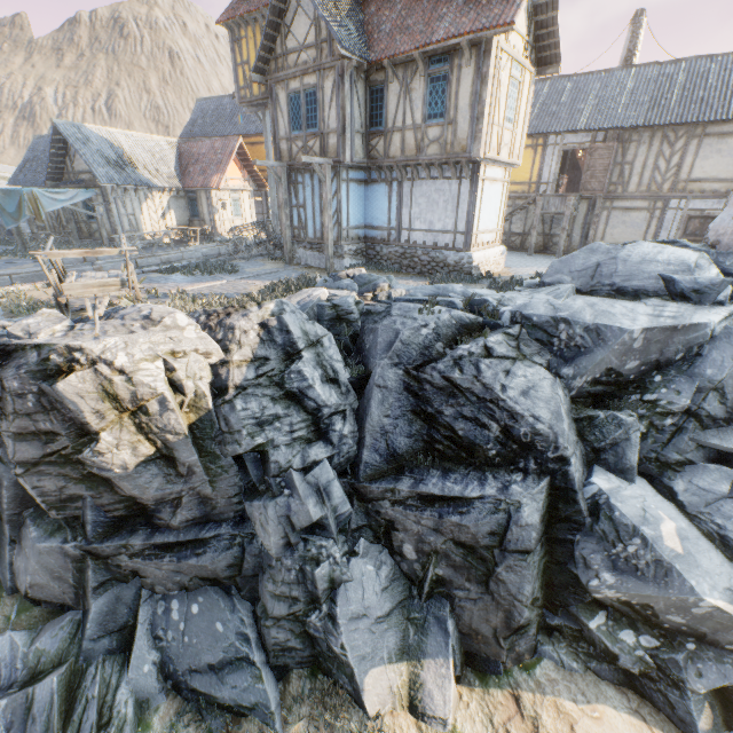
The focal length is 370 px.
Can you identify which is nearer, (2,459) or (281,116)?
(2,459)

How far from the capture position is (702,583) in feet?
26.1

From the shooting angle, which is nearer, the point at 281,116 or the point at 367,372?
the point at 367,372

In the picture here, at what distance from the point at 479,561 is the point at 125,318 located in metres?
9.32

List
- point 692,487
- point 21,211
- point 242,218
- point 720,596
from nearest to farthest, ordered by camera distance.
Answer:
point 720,596 < point 692,487 < point 21,211 < point 242,218

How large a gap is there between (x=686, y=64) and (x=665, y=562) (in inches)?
876

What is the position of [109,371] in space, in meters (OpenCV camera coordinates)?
(-4.88, 0.10, 6.96)

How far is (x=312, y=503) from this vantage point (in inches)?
313

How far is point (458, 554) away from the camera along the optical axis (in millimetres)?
8344

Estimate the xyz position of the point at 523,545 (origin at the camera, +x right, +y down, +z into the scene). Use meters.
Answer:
(3.41, 3.88, 7.94)

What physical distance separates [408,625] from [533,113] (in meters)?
23.6

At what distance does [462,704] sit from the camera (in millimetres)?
8203

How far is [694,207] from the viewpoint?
16828 mm

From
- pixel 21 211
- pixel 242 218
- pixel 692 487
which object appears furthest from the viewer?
pixel 242 218

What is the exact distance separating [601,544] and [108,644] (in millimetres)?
11584

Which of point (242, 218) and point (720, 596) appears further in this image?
point (242, 218)

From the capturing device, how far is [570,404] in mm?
9344

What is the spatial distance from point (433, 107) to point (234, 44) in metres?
11.5

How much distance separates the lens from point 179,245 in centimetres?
2328

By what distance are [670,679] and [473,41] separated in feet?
57.2

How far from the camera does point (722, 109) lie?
15297 millimetres

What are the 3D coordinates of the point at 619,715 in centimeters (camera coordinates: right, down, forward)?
(590, 815, 856)

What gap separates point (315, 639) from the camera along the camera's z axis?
8242 millimetres
